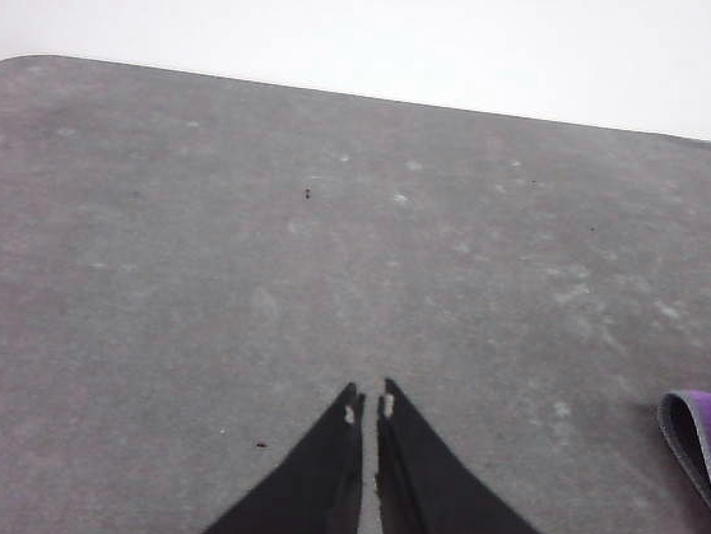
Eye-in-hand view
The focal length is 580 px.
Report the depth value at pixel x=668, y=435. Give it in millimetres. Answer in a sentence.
Looking through the camera, pixel x=668, y=435 is about 289 mm away.
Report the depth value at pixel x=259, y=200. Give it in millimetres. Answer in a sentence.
Looking through the camera, pixel x=259, y=200 is about 447 mm away.
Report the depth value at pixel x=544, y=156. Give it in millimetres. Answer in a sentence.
Looking through the camera, pixel x=544, y=156 is about 620 mm away.
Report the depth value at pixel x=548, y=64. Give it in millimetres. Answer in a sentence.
Looking through the camera, pixel x=548, y=64 is about 686 mm away.
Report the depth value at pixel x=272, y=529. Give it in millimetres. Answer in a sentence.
Looking through the camera, pixel x=272, y=529 is about 74 mm away.
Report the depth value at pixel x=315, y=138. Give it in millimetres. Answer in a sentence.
Looking through the camera, pixel x=315, y=138 is about 572 mm away.
